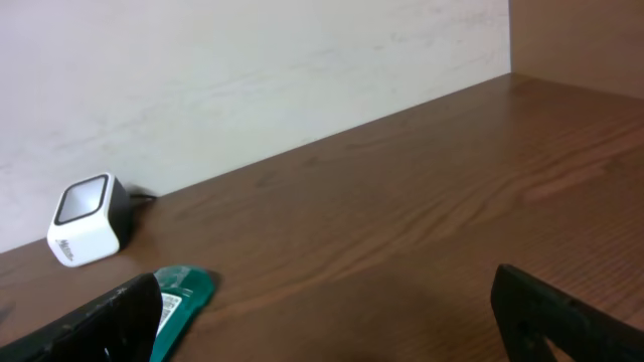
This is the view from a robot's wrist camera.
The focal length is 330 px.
<question>how much the gripper must go left-right, up-down and front-back for touching the bottle?
a: right 0.137 metres, down 0.169 metres, forward 0.167 metres
b: left 0.137 metres, down 0.169 metres, forward 0.167 metres
c: left 0.137 metres, up 0.169 metres, forward 0.167 metres
d: right 0.137 metres, up 0.169 metres, forward 0.167 metres</question>
<answer>b</answer>
